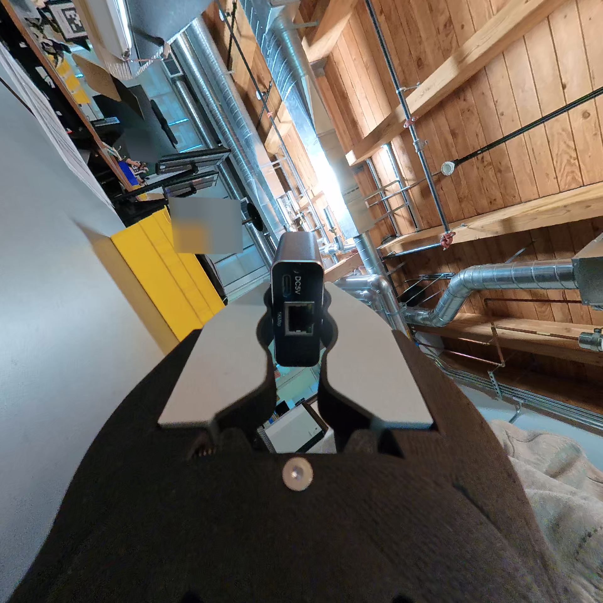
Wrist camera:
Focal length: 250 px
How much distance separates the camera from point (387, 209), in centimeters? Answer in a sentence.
From the viewpoint of this photo, point (387, 209) is 351.6 centimeters away.
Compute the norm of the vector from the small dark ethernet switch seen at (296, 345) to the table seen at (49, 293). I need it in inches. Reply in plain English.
Straight-line distance, the small dark ethernet switch seen at (296, 345) to the table seen at (49, 293): 6.8 inches.
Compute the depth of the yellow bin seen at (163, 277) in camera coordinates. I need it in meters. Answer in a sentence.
The yellow bin seen at (163, 277) lies at roughly 0.444 meters from the camera.
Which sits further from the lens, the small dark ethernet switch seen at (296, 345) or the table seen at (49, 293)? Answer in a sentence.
Measured from the camera, the farther of the table seen at (49, 293) and the small dark ethernet switch seen at (296, 345) is the table.
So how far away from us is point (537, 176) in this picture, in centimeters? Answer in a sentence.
The estimated depth of point (537, 176) from the camera is 204.6 centimeters.
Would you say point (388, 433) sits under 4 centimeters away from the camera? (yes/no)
no
